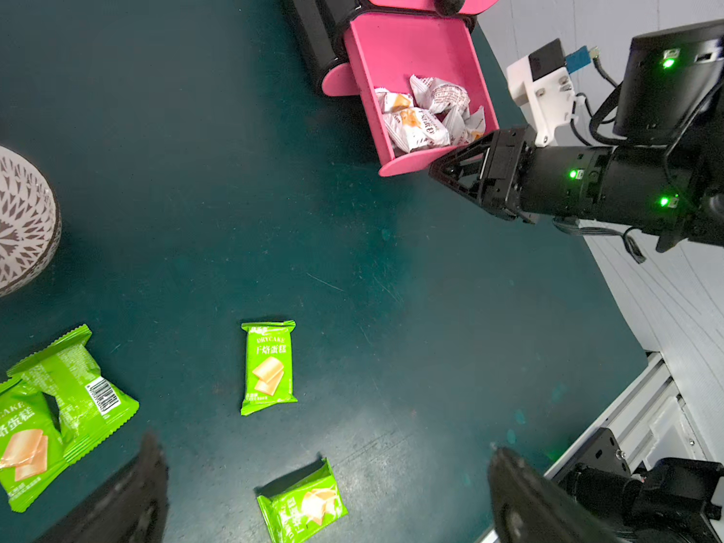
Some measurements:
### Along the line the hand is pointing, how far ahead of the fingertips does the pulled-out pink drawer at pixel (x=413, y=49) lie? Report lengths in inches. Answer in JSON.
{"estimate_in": 14.9}

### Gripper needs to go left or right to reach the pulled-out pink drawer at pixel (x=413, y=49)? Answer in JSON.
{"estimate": "right"}

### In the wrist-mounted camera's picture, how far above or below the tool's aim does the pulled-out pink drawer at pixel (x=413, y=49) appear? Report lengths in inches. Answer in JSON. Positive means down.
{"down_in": -5.5}

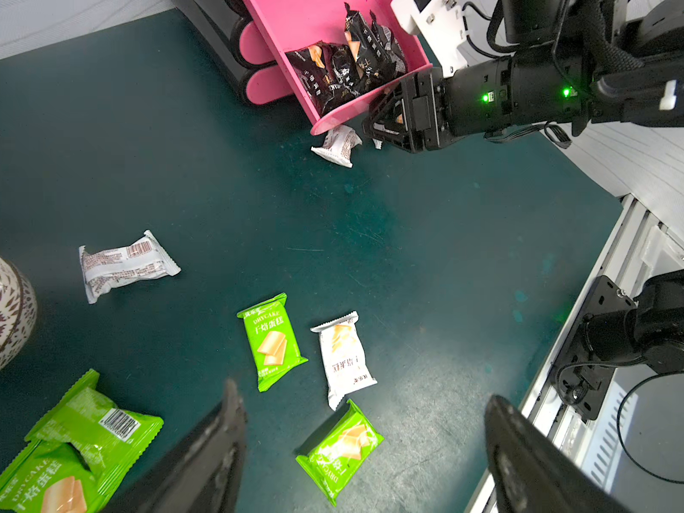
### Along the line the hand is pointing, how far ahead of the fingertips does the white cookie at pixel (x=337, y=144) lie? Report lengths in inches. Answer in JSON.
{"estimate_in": 13.2}

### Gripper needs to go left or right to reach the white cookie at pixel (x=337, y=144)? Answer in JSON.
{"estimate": "left"}

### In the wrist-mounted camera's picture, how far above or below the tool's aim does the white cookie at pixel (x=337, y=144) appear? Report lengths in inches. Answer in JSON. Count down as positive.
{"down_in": -1.2}

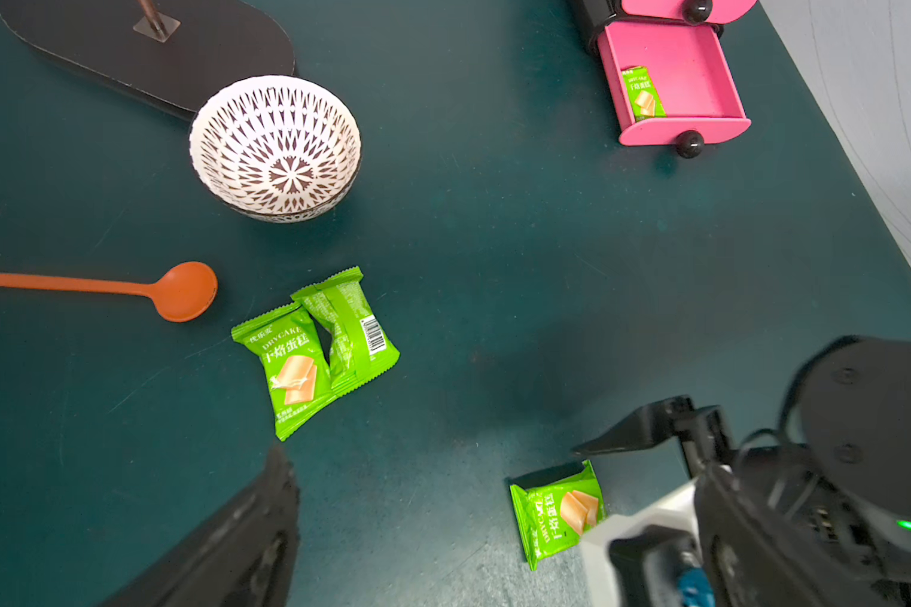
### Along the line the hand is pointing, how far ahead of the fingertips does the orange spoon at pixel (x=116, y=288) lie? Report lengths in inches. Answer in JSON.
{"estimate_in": 7.1}

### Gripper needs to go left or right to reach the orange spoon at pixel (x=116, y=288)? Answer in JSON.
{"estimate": "left"}

